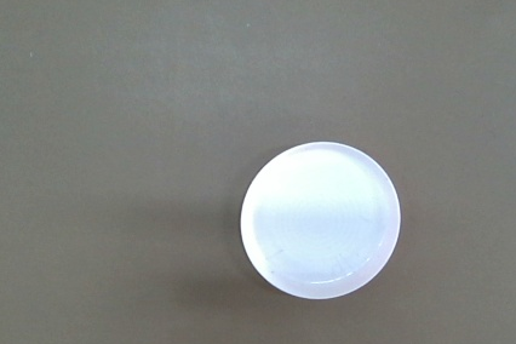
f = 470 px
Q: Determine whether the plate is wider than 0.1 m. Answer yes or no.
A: Yes.
